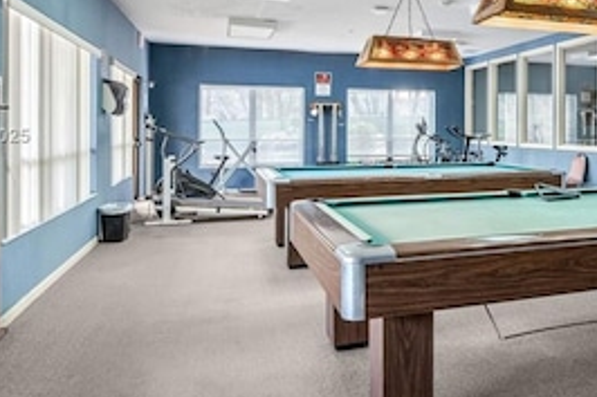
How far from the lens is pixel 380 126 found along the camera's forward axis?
12431 mm

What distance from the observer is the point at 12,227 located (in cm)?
453

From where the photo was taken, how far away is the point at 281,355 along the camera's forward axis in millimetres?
3499

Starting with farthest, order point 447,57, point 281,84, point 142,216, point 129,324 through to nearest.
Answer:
point 281,84 > point 142,216 > point 447,57 > point 129,324

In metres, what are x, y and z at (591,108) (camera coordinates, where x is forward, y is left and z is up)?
(9.38, -4.98, 1.52)

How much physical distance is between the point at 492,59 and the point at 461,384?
9022 mm

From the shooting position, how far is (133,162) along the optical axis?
10.7 metres

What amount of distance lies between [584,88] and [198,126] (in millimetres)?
7254

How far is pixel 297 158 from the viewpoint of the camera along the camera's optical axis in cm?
1243

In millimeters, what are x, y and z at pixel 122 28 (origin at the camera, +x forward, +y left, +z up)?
(8698, 2201, 2306)

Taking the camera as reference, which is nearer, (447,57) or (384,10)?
(447,57)

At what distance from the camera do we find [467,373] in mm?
3012

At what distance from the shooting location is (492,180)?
5.01 metres

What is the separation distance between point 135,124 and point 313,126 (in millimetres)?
3298

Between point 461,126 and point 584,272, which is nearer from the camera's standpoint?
point 584,272

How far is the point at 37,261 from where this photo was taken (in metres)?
5.06

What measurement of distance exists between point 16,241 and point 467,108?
9.42 metres

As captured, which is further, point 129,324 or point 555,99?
point 555,99

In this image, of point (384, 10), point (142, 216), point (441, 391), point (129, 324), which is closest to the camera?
point (441, 391)

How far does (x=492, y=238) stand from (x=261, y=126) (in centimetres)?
1025

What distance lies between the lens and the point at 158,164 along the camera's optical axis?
12.4 m

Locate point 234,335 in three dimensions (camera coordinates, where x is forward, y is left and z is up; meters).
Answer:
(3.91, 0.32, -0.79)

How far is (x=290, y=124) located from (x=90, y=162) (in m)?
5.87
